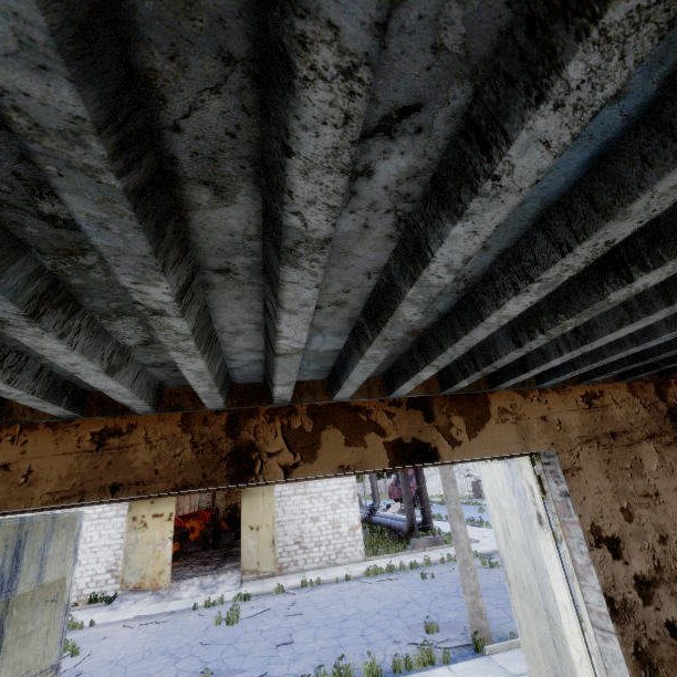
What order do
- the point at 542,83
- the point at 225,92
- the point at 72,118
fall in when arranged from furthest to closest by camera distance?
the point at 225,92 > the point at 542,83 > the point at 72,118

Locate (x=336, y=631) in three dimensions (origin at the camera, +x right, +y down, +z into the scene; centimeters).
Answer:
(-4, 854, 1038)

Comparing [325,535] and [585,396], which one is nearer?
[585,396]

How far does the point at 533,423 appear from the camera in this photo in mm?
3500

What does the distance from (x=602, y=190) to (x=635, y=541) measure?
11.9ft

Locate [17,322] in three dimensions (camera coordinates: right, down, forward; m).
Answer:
(-1.20, -0.06, 1.34)

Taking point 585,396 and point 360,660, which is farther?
point 360,660

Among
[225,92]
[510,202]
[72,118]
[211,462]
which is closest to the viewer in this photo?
[72,118]

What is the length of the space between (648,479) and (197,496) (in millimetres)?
74525

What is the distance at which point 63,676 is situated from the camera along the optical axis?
9545 millimetres

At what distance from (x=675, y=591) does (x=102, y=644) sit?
15.6 m

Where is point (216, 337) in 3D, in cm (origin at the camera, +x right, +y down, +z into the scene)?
(-69, 0, 202)

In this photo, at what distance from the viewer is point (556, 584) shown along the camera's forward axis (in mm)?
3536

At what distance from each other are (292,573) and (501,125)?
2147 cm

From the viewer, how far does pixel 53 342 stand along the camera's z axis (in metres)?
1.52

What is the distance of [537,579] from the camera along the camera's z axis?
4103mm

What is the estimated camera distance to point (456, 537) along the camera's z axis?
9356 millimetres

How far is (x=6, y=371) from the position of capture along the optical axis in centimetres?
190

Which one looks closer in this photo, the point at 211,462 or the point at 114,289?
the point at 114,289

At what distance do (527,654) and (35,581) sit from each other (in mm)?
6463

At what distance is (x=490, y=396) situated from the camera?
3.53 meters

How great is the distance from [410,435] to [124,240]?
2.81m

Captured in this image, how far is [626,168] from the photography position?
1055 millimetres
